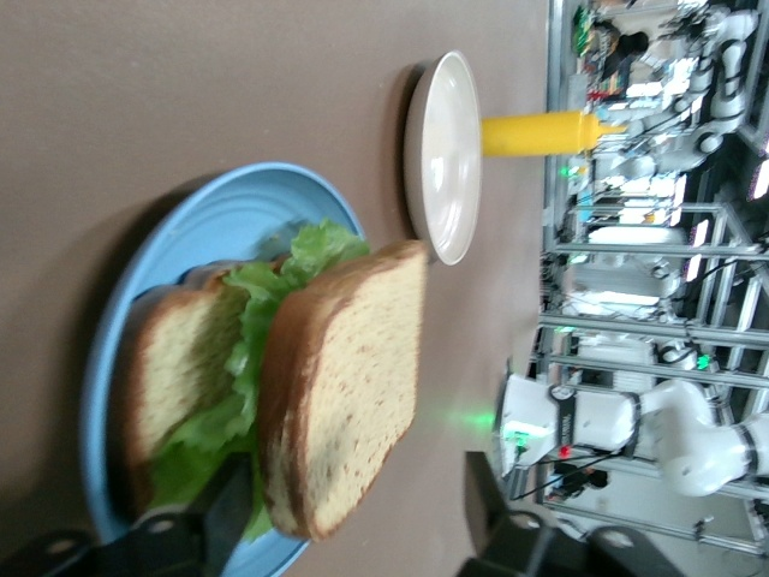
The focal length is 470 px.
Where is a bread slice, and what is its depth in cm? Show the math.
Location: (338, 393)
Edges: (325, 536), (348, 261)
Apparent span = √((348 - 325)² + (536 - 261)²) = 276 px
True span ≈ 11.6 cm
Depth = focal length · true span / apparent span = 470 · 11.6 / 276 = 19.8 cm
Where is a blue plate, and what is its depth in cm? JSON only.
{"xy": [244, 216], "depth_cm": 21.5}
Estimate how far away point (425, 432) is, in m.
0.521
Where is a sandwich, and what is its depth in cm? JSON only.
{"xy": [284, 361], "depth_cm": 16.0}
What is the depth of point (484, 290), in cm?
75.6
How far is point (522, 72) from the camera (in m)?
0.947
